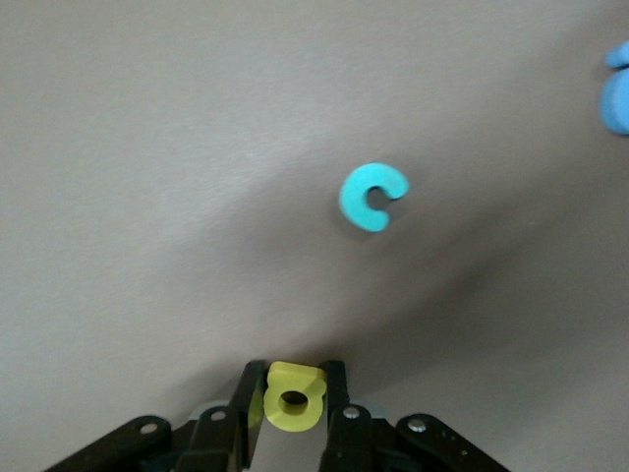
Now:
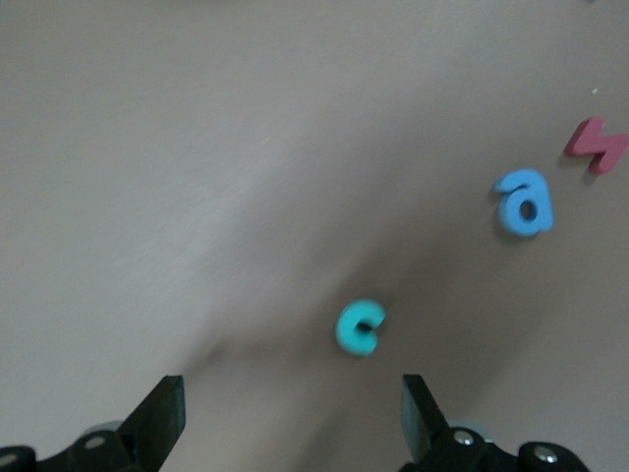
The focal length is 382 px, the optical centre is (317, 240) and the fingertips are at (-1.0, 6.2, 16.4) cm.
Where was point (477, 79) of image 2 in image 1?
out of view
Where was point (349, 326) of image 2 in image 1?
[357, 190]
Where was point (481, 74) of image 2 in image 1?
out of view
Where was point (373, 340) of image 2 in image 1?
[384, 217]
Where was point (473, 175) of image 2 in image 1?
[582, 35]
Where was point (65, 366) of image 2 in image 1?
out of view
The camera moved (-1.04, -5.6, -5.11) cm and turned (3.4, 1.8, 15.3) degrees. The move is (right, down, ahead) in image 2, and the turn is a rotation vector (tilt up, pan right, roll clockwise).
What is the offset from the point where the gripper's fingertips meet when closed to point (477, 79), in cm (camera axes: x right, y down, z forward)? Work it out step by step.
Match in image 1: out of view, so can't triangulate
Depth by eye ≈ 19.6 cm
Right of the camera ≈ 8.3 cm
Down from the camera ≈ -8.4 cm
From the fingertips = (right, down, depth) - fingertips = (8.3, -8.4, 19.6) - (-1.0, 6.2, 16.4) = (9.3, -14.6, 3.2) cm
Between the fingers? no
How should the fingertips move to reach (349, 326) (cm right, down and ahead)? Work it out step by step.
Match in image 1: (357, 190)
Lens distortion: small
With the camera's turn undone = (357, 190) rotated by (-3.4, -1.8, -15.3) degrees = (333, 206)
Parallax in y = 206 - 326 = -120 px
Pixels from centre = 206 - 240 = -34 px
Depth = (focal length · move down - pixels from centre · move ahead) / parallax = (382 · (-5.6) - (-34) · (-5.11)) / (-120) = (-2139.2 - 173.74) / (-120) = -2312.94 / (-120) = 19.3 cm
Right of the camera = (x - centre x) · depth / focal length = (349 - 317) · 19.3 / 382 = 1.6 cm
Down from the camera = (y - centre y) · depth / focal length = (326 - 240) · 19.3 / 382 = 4.3 cm
From the fingertips = (right, down, depth) - fingertips = (1.6, 4.3, 19.3) - (-1.0, 6.2, 16.4) = (2.6, -1.9, 2.9) cm
Between the fingers? no
